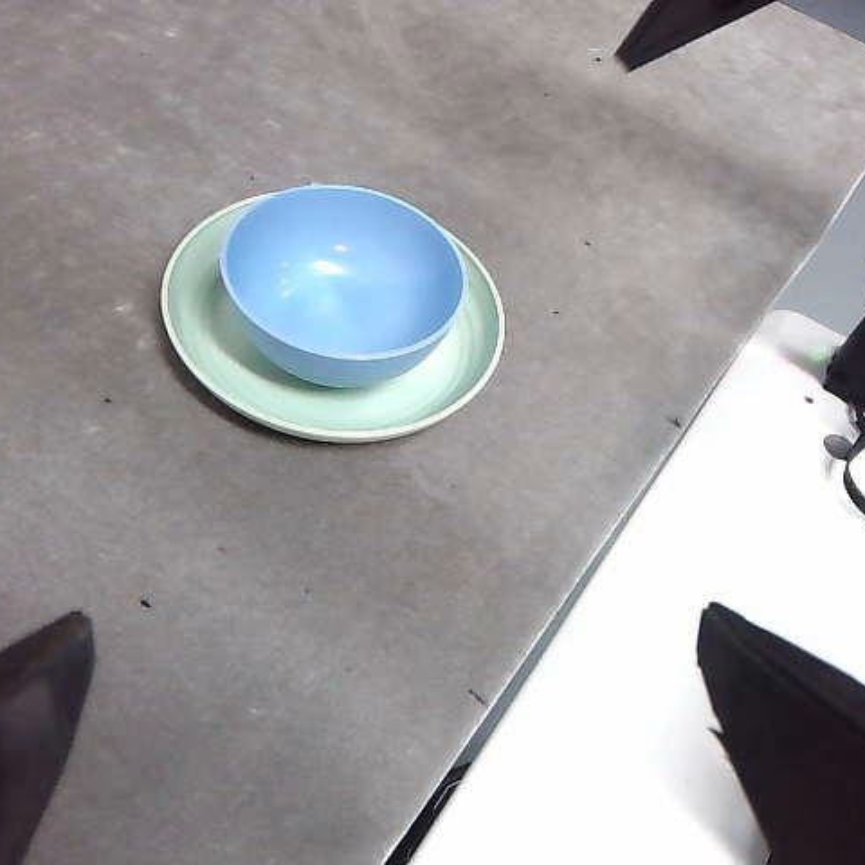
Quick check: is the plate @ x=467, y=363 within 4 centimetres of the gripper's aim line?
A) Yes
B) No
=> B
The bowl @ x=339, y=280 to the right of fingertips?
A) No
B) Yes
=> A
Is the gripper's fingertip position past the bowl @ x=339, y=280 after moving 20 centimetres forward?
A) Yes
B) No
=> B
